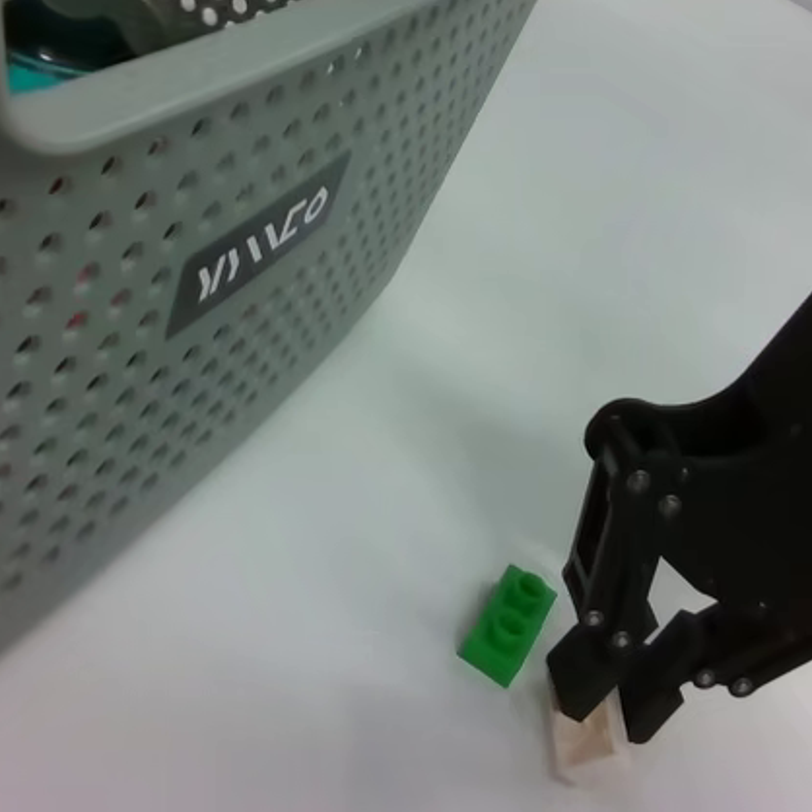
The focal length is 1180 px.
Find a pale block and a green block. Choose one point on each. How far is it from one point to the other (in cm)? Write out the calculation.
Pale block: at (585, 746), depth ~ 29.4 cm
Green block: at (507, 622), depth ~ 30.7 cm
Gap across the image ~ 3.2 cm
Depth gap = 30.7 - 29.4 = 1.3 cm
Straight-line distance = sqrt(gap across the image**2 + depth gap**2) = sqrt(3.2**2 + 1.3**2) = 3.5 cm
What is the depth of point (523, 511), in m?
0.35
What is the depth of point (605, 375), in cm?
41.2
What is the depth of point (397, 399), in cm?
36.7
